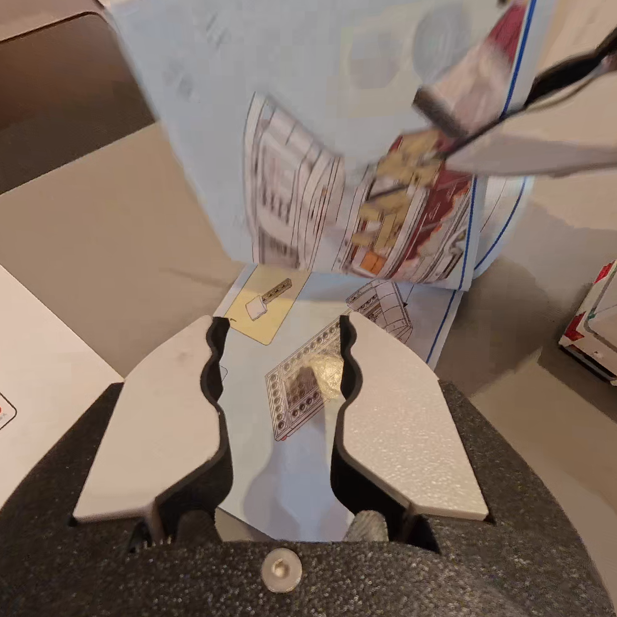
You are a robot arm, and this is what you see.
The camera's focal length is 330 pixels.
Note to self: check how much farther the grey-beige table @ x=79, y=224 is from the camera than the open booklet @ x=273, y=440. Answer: about 3.8 cm
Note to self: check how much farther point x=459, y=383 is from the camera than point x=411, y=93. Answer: about 8.1 cm
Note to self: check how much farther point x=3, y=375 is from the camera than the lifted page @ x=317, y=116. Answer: about 3.4 cm
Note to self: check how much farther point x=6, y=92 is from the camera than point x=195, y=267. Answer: about 3.4 cm
